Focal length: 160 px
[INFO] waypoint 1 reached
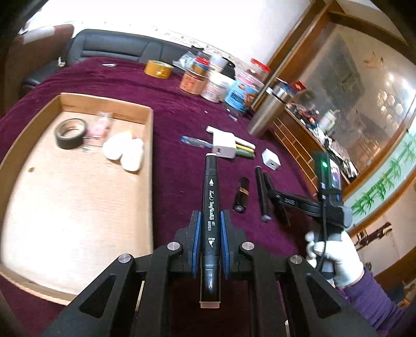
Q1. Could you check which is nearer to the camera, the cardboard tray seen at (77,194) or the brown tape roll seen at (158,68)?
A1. The cardboard tray.

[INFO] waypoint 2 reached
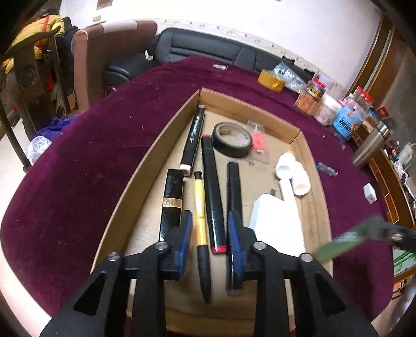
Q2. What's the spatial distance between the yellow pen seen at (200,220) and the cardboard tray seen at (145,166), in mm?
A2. About 70 millimetres.

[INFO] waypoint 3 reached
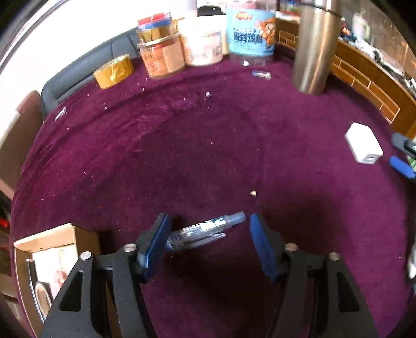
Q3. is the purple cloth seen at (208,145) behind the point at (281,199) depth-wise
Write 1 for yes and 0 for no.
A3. 1

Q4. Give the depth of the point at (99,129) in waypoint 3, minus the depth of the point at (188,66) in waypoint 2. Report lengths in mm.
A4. -206 millimetres.

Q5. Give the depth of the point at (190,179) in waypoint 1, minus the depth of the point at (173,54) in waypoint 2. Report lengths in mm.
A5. -903 millimetres.

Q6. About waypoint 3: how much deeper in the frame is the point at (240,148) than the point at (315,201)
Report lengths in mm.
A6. About 37 millimetres.

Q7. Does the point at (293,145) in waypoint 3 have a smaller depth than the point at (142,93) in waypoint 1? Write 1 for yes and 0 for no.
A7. 1

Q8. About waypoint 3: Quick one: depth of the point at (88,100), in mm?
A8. About 278 millimetres.

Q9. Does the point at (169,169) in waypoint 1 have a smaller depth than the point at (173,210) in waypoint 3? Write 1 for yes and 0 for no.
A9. 0

